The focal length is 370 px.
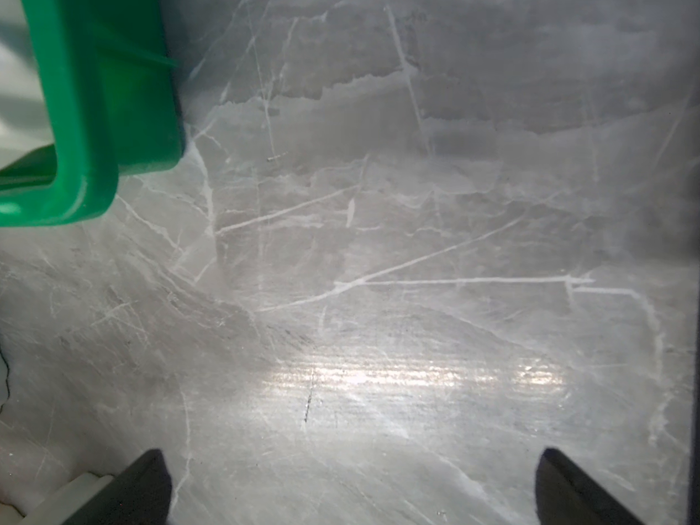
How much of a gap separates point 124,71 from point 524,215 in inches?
5.92

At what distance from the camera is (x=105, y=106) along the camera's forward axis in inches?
4.34

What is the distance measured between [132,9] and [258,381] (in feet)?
0.510

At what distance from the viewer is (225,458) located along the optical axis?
0.678ft

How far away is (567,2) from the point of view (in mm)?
119

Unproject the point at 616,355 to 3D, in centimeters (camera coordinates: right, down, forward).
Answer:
(10.2, 3.3, 14.1)

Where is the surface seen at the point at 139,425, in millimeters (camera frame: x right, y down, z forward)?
(-123, 89, 218)

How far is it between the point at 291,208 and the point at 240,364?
0.081 meters

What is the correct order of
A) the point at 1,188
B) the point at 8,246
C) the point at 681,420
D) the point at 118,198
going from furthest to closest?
the point at 8,246 > the point at 118,198 > the point at 681,420 > the point at 1,188

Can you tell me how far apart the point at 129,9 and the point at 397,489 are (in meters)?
0.220

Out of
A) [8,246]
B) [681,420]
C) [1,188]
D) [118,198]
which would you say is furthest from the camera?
[8,246]

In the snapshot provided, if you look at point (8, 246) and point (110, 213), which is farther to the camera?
point (8, 246)

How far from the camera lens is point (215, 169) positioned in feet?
0.543

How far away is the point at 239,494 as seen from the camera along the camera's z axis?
21.1 cm

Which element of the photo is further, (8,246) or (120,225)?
(8,246)

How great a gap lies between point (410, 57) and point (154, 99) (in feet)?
0.327

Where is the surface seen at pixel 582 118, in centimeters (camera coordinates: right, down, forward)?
(7.9, -4.6, 12.6)

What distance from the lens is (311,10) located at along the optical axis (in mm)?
139

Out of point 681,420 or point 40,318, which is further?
point 40,318

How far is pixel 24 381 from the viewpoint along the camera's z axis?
236mm

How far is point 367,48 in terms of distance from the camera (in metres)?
0.137

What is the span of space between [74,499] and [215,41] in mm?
248

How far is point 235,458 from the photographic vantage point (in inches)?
8.06
